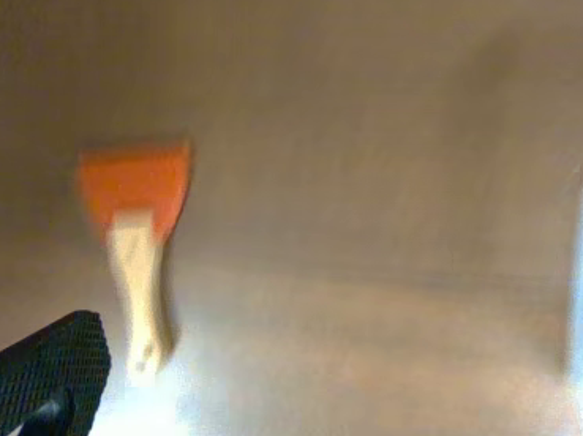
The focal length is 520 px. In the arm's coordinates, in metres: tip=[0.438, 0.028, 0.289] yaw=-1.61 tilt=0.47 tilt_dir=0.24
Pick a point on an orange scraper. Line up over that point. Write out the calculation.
Orange scraper: pixel (136, 225)
Spot straight below the gripper: (406, 195)
Offset right in the picture ≈ -0.218 m
Offset up in the picture ≈ -0.031 m
Picture right, in the arm's axes = (cos(yaw), sin(yaw)) = (cos(-1.61), sin(-1.61)) = (-0.039, -0.999)
Picture up, in the arm's axes = (-sin(yaw), cos(yaw)) = (0.999, -0.039)
Move = offset right × picture right + offset up × picture up = -0.218 × (-0.039, -0.999) + (-0.031) × (0.999, -0.039) = (-0.022, 0.219) m
New position = tip + move = (0.438, 0.028) + (-0.022, 0.219) = (0.416, 0.247) m
Length of the move = √((-0.022)² + 0.219²) = 0.220 m
Lined up to begin with (within 0.02 m)? 0.220 ≥ 0.02, so no
